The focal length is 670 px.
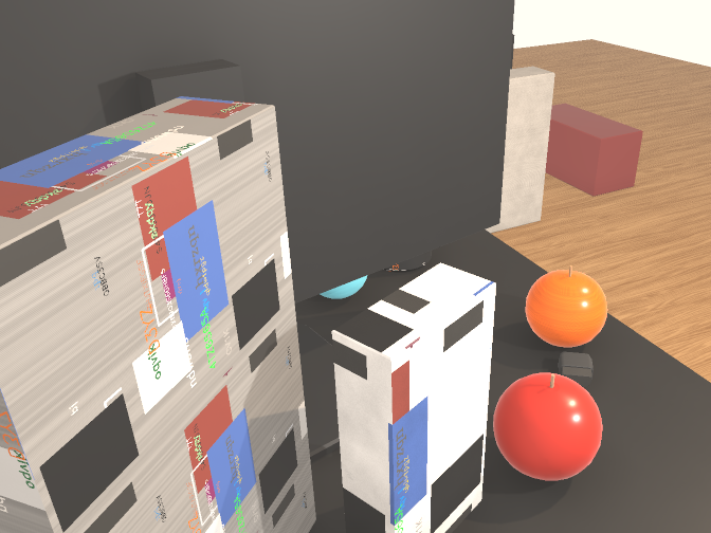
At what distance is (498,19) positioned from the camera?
55.6cm

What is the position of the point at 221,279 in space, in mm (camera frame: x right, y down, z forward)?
(-59, 6, 305)

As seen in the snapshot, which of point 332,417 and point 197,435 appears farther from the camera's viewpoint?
point 332,417

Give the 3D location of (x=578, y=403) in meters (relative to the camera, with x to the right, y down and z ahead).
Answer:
(0.151, 0.093, 0.449)

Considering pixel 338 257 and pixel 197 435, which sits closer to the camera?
pixel 197 435

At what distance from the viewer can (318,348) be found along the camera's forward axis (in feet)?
2.02

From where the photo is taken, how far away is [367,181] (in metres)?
0.54

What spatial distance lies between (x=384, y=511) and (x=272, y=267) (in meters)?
0.15

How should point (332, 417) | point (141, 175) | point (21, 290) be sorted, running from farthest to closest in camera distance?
point (332, 417)
point (141, 175)
point (21, 290)

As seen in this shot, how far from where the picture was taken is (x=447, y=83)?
1.802ft

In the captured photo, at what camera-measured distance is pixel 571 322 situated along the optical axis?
57.7 cm

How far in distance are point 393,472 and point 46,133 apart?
0.879ft

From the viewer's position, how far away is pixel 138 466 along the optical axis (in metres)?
0.27

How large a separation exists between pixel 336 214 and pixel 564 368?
23.4 cm

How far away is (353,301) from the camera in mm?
702

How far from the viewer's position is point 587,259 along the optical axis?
2.45m

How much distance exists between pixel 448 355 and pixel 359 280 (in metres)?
0.32

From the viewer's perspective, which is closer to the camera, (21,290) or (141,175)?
(21,290)

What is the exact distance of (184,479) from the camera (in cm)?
30.3

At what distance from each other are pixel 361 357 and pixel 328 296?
0.35 meters

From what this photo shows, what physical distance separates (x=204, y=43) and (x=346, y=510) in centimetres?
29.7

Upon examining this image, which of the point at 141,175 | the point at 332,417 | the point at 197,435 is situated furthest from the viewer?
the point at 332,417

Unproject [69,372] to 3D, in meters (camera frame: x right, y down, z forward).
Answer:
(-0.094, 0.035, 0.230)
